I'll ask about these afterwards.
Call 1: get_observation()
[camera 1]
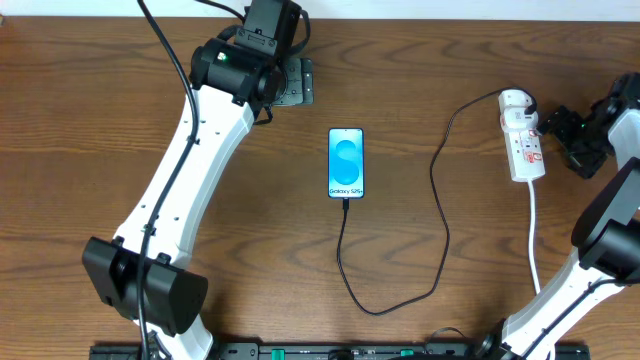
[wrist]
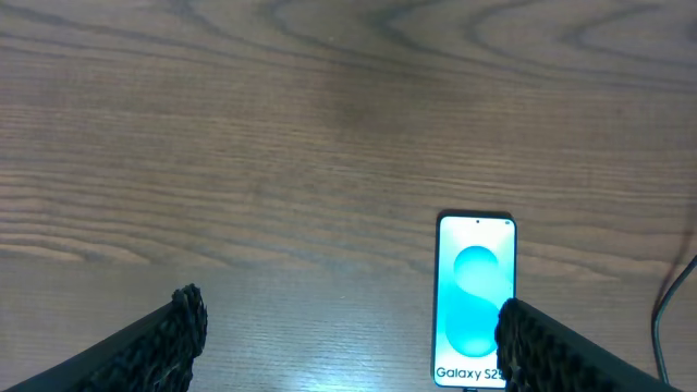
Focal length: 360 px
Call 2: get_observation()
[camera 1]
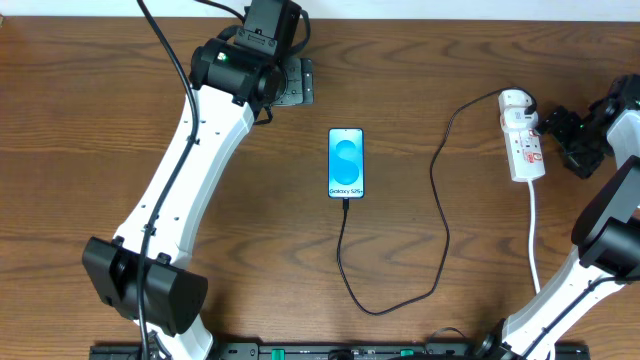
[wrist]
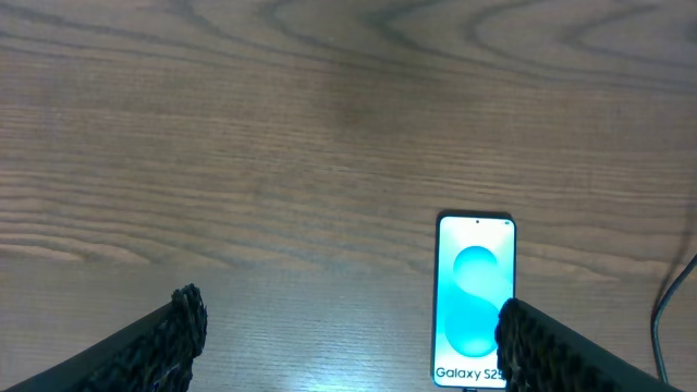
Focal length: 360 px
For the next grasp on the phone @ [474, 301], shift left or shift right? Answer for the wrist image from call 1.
Right.
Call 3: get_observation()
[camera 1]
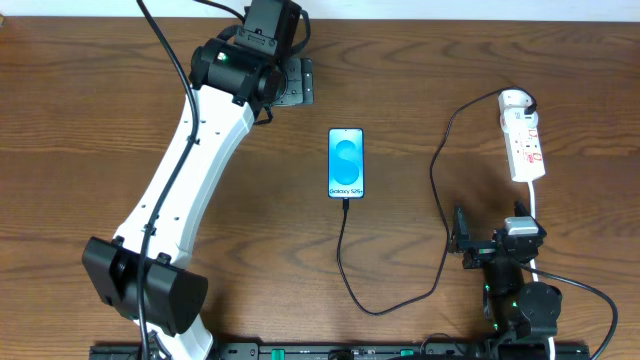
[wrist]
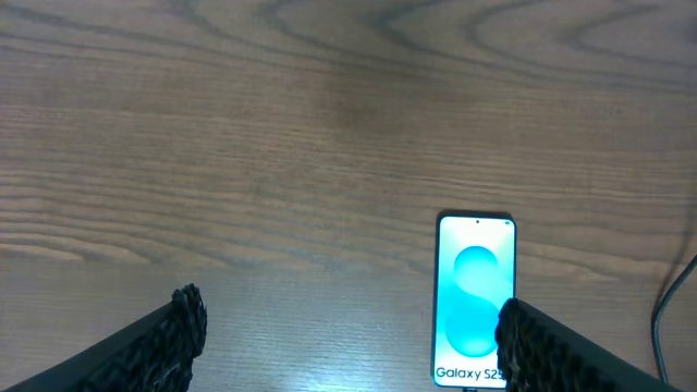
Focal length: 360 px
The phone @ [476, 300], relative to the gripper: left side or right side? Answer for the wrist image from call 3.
Right.
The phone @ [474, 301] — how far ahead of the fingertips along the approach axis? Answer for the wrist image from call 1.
18.0 centimetres.
